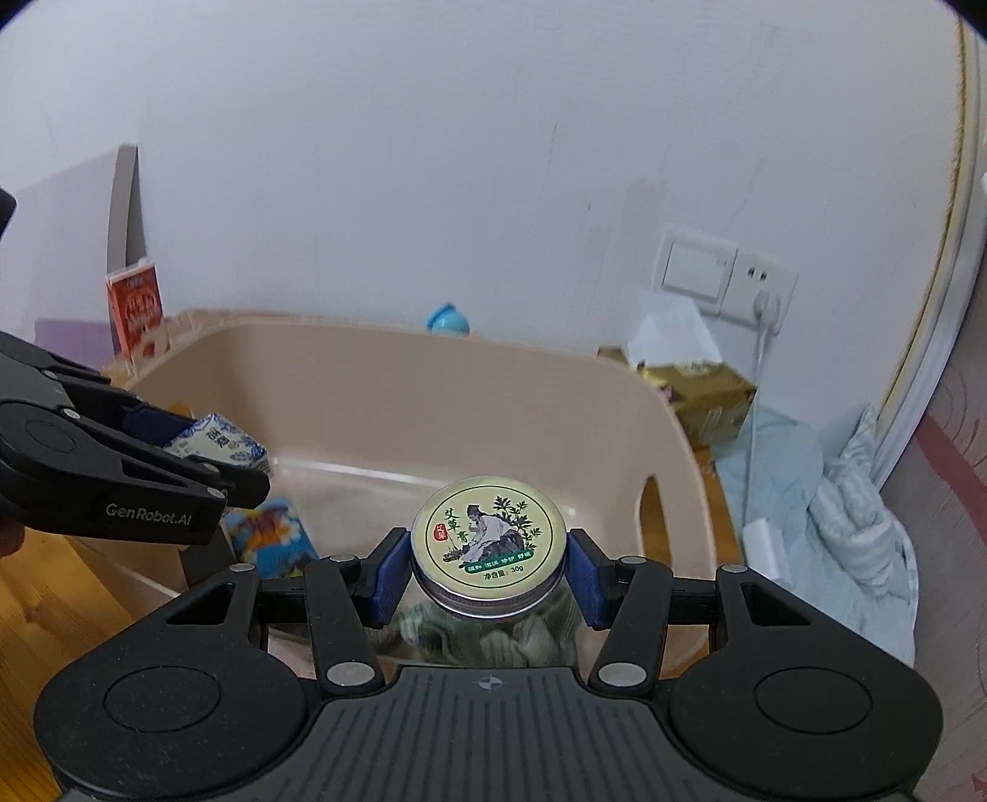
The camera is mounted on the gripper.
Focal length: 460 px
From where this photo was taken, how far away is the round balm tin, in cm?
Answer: 13.4 centimetres
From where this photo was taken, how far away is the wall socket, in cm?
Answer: 44.5 centimetres
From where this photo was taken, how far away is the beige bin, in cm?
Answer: 31.6 centimetres
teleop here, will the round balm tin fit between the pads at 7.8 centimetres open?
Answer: yep
